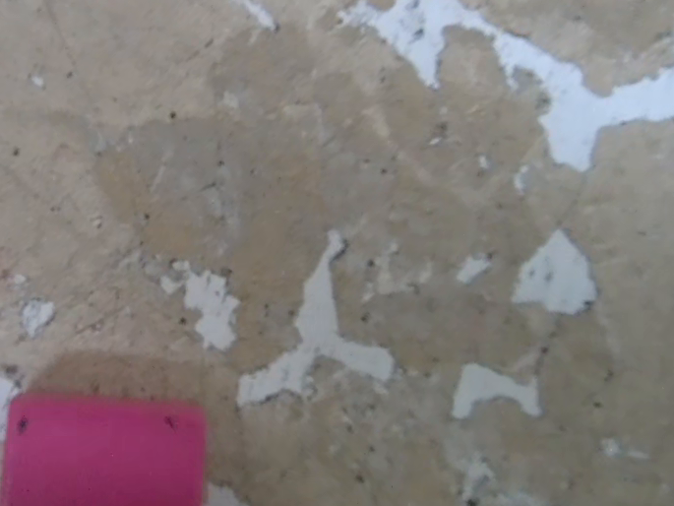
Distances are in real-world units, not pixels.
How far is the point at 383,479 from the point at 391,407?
0.45 inches

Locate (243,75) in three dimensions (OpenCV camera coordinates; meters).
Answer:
(-0.017, -0.030, 0.119)

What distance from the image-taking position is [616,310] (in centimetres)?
13.7

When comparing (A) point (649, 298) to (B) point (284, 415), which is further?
(A) point (649, 298)

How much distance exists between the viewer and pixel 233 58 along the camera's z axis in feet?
0.389

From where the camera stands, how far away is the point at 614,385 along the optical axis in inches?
5.32

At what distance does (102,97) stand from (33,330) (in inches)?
1.56

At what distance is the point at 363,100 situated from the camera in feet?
0.412

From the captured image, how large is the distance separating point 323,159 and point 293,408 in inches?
1.62

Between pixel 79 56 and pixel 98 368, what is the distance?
5.1 cm

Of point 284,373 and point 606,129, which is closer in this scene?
point 284,373

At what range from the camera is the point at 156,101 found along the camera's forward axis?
0.113 m

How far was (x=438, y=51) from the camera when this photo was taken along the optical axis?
0.431ft

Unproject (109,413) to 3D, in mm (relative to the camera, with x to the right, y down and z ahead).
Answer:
(-32, 22, 90)

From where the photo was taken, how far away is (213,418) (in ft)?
0.363

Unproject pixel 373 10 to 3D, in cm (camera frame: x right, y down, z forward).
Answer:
(0.5, -4.2, 12.8)

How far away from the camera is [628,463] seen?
13.4 centimetres

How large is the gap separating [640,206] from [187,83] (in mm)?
86

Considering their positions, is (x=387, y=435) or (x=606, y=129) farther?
(x=606, y=129)

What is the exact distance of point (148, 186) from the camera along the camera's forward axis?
0.364 feet

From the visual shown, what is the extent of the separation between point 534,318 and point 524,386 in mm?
11
